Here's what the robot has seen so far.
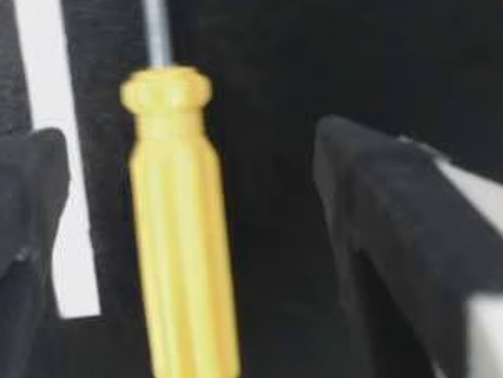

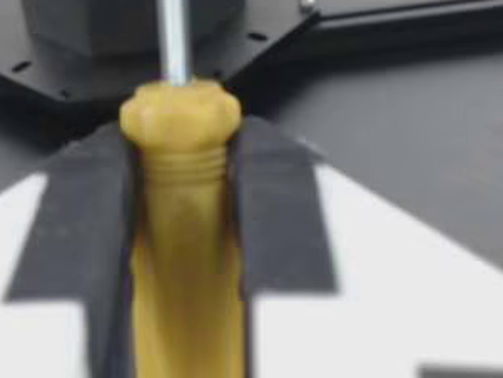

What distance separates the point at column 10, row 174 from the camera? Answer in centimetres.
52.0 cm.

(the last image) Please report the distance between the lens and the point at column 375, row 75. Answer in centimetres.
58.1 cm.

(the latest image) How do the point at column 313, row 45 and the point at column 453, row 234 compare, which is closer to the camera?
The point at column 453, row 234.

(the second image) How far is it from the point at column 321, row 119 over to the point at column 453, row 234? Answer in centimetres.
10.7 cm.

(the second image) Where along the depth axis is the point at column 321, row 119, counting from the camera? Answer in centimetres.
54.7 cm.

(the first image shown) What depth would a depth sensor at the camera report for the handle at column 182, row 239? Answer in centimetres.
21.4 cm.

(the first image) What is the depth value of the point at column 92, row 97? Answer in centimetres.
22.5 cm.

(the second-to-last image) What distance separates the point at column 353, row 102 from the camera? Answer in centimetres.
22.8 cm.

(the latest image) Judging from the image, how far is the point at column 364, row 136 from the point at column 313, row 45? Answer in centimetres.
8.7 cm.

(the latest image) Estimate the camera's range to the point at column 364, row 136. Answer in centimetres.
53.5 cm.

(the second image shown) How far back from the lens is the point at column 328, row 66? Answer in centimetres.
59.0 cm.

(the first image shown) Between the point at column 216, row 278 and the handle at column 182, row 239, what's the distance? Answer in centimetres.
1.1 cm.

